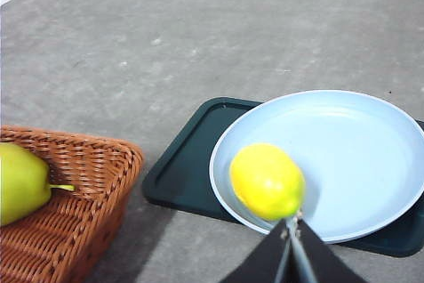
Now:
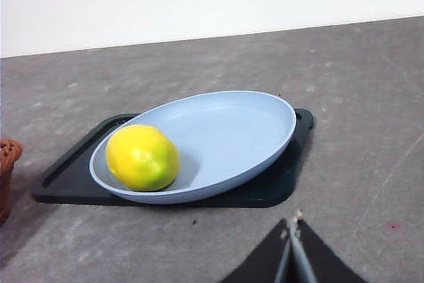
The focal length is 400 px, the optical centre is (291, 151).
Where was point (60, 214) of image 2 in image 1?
[177, 223]
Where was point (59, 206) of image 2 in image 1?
[174, 212]
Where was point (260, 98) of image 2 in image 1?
[381, 108]
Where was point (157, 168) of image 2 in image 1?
[290, 205]
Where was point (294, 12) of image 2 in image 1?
out of view
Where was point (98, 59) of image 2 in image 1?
[176, 6]
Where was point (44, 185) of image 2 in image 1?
[156, 184]
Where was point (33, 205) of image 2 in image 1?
[147, 206]
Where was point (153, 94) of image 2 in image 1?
[246, 69]
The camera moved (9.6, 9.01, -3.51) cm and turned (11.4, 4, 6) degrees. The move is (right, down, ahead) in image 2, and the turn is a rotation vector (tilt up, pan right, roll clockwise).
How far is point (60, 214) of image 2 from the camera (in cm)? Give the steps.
In image 1: (177, 223)
Lens distortion: small
With the camera's turn undone = (177, 223) rotated by (-11.4, -4, -6) degrees = (151, 327)
Shift in y = 327 − 214 = 113 px
Pixels from centre = 327 − 151 = 176 px
Depth = (focal length × move down − pixels from centre × move ahead) / shift = (400 × 9.01 − 176 × (-3.51)) / 113 = (3604 − (-617.76)) / 113 = 4221.76 / 113 = 37.4 cm
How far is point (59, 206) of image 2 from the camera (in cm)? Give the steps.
In image 1: (174, 212)
Lens distortion: small
With the camera's turn undone = (174, 212) rotated by (-11.4, -4, -6) degrees = (147, 314)
Shift in y = 314 − 206 = 108 px
Pixels from centre = 314 − 151 = 163 px
Depth = (focal length × move down − pixels from centre × move ahead) / shift = (400 × 9.01 − 163 × (-3.51)) / 108 = (3604 − (-572.13)) / 108 = 4176.13 / 108 = 38.7 cm
